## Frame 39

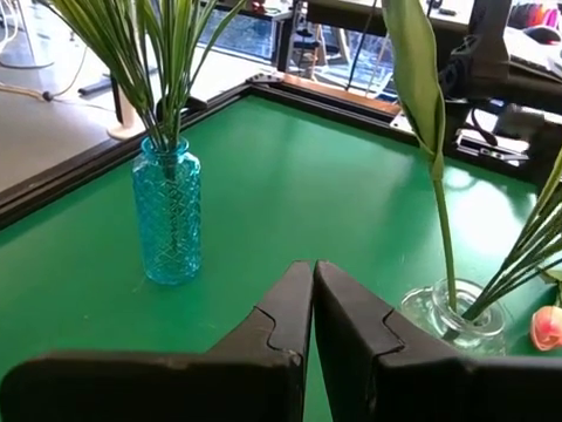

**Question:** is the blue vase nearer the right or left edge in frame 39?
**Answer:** Left

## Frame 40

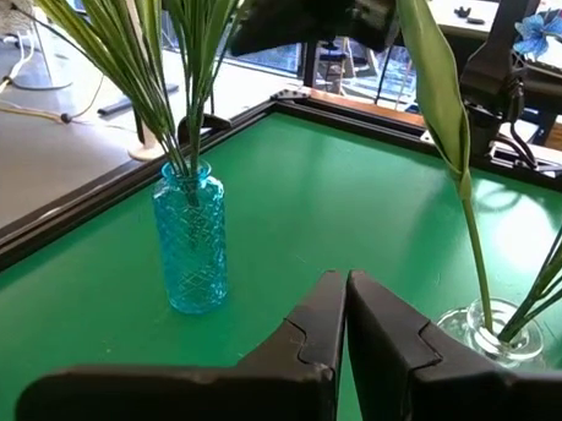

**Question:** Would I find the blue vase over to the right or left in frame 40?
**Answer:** Left

